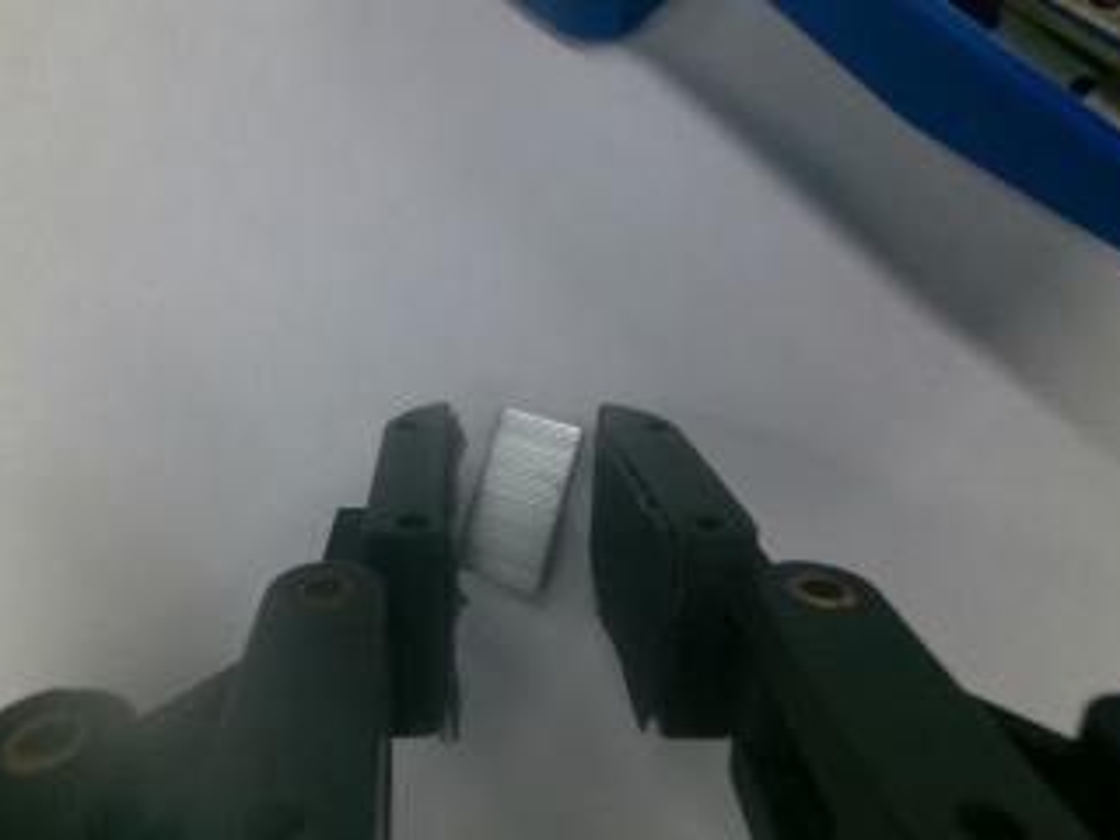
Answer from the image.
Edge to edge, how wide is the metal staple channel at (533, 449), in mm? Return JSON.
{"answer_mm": 11}
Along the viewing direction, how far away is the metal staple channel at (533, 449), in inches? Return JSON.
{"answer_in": 4.3}
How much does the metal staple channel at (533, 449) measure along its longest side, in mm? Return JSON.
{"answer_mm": 24}
